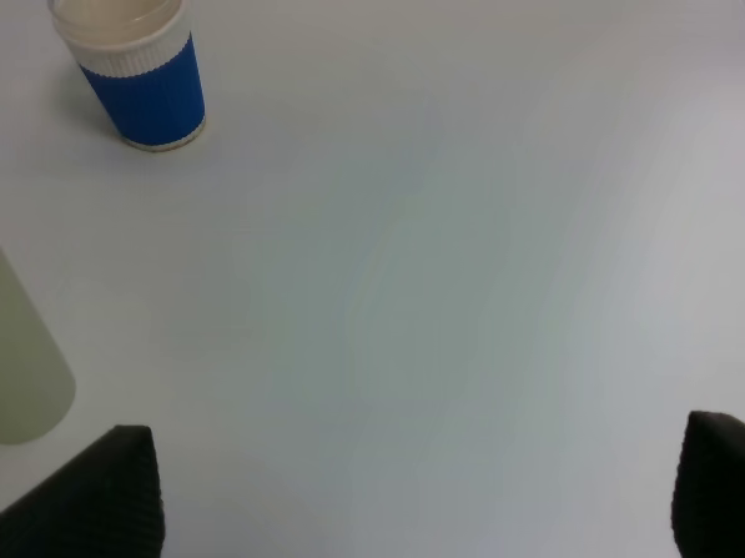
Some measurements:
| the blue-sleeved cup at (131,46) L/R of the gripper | Left |
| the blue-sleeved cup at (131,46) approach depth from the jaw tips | 33.5cm |
